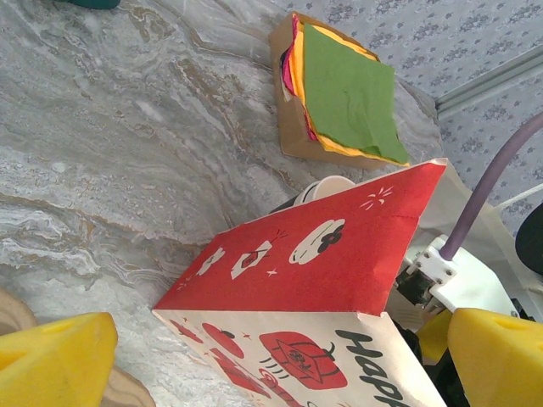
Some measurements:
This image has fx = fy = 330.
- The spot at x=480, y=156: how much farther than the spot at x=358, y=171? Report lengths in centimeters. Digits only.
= 22.9
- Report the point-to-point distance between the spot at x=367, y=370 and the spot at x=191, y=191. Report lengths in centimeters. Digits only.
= 29.1
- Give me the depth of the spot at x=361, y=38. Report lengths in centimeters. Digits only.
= 66.5
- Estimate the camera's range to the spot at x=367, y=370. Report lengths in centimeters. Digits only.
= 13.6
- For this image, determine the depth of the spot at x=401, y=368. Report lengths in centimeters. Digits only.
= 12.7
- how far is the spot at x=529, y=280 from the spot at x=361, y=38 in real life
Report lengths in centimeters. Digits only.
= 59.0
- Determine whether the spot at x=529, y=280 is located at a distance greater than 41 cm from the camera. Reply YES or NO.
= NO
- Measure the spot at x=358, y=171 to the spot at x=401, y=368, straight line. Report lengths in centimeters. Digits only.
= 47.0
